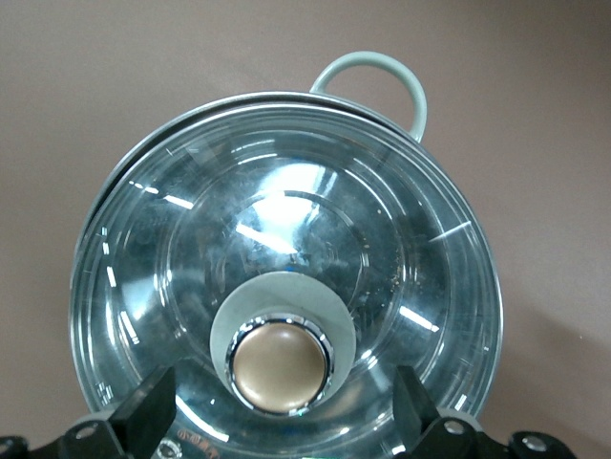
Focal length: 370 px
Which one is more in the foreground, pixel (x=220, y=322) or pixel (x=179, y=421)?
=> pixel (x=220, y=322)
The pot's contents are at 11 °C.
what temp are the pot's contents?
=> 11 °C
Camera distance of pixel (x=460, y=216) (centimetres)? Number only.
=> 19.6
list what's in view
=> pot, glass lid with knob, loop handle, gripper fingers, brown surface
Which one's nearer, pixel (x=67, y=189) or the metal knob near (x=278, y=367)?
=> metal knob near (x=278, y=367)
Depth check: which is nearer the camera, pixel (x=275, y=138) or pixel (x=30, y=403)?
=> pixel (x=275, y=138)
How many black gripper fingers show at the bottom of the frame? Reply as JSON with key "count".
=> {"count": 2}
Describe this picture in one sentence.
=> A pot with a clear glass lid and a gold-topped knob sits on a brown surface, seen from above between two black gripper fingers.
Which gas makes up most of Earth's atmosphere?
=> nitrogen
